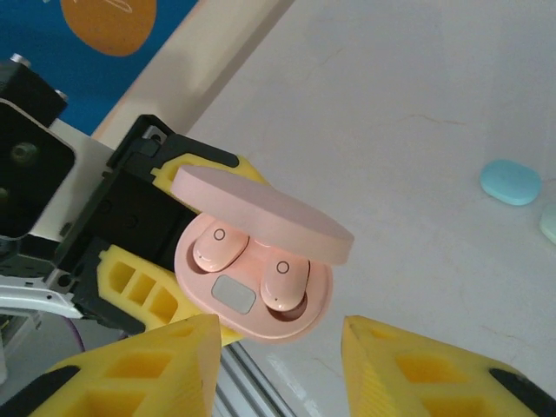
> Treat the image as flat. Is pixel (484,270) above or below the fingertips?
Pixel (484,270) appears above the fingertips in the image.
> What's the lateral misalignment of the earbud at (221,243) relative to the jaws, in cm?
2.0 cm left or so.
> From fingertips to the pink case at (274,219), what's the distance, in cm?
It measures 3.2 cm.
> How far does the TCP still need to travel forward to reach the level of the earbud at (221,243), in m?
The earbud at (221,243): 0.029 m.
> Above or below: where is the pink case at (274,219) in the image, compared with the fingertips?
The pink case at (274,219) appears above the fingertips in the image.
